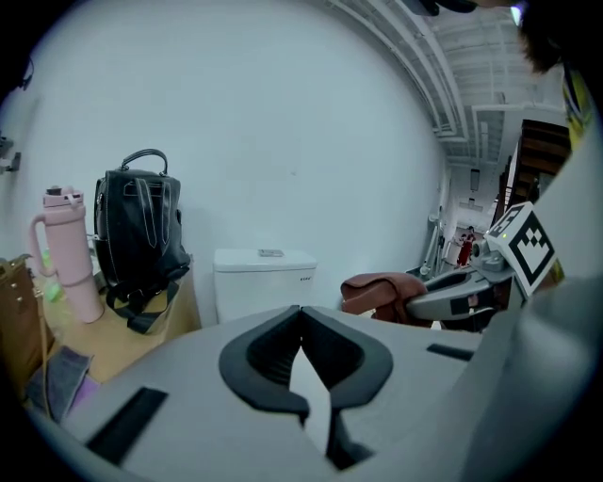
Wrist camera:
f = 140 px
The depth of the toilet tank located at (263, 278) is 42.8 cm.
From the camera, the spot at pixel (326, 289) is more distant than the spot at pixel (252, 216) by 34.3 cm.
With the spot at pixel (246, 280) set to zero depth, the spot at pixel (221, 205) sits at 9.5 cm.
A straight line from the spot at pixel (221, 205) to the toilet tank located at (263, 278) would be 32.0 cm long.
The image puts the spot at pixel (294, 116) at a depth of 52.1 cm.
The spot at pixel (323, 263) has a depth from the camera of 82.6 cm.
The direct distance between the spot at pixel (252, 216) and the spot at pixel (326, 289) works out to 66.2 cm.
